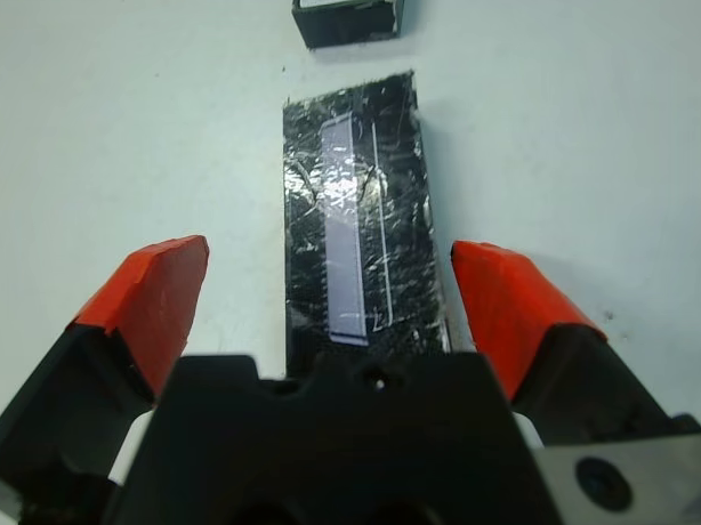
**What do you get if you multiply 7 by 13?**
Multiplying 7 by 13 gives 91.

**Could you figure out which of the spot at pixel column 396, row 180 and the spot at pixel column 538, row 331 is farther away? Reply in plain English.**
The spot at pixel column 396, row 180 is farther.

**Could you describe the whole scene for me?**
The view looks down past a dark gripper with two red-tipped fingers, which are open on either side of a shiny black rectangular block. The block lies on a pale, plain surface and has light markings on top. Part of another dark, box-like object is visible at the top edge of the photo.

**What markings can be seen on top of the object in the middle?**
It has a pale lavender-grey strip running lengthwise with a thin whitish line beside it.

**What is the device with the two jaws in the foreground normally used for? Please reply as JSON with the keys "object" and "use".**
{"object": "robotic gripper", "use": "grasping, holding and moving objects"}

